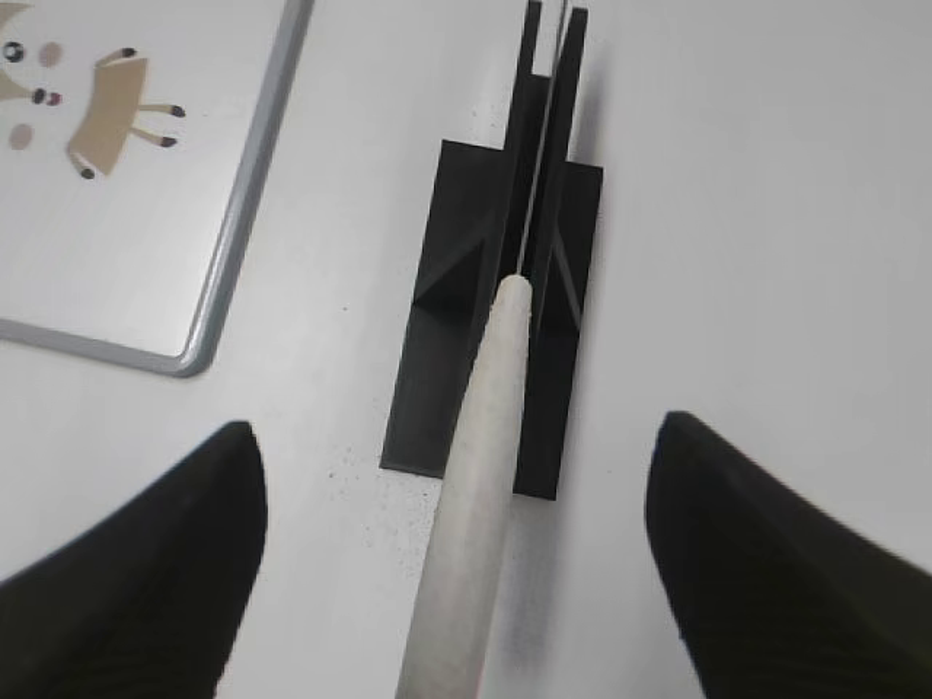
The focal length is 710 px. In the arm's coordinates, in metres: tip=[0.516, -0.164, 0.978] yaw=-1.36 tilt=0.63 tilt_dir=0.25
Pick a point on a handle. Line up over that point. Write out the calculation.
Handle: pixel (481, 481)
Going straight down, the gripper lands at: (465, 470)
Error right in the picture ~ 0.003 m
Error up in the picture ~ -0.003 m
Picture right, in the arm's axes = (cos(yaw), sin(yaw)) = (cos(-1.36), sin(-1.36)) = (0.209, -0.978)
Picture up, in the arm's axes = (-sin(yaw), cos(yaw)) = (0.978, 0.209)
Move = error right * picture right + error up * picture up = 0.003 * (0.209, -0.978) + (-0.003) * (0.978, 0.209) = (-0.002, -0.004) m
New position = tip + move = (0.516, -0.164) + (-0.002, -0.004) = (0.514, -0.168) m
Distance to move = sqrt((-0.002)**2 + (-0.004)**2) = 0.004 m
Lined up to begin with (within 0.02 m)? 0.004 < 0.02, so yes
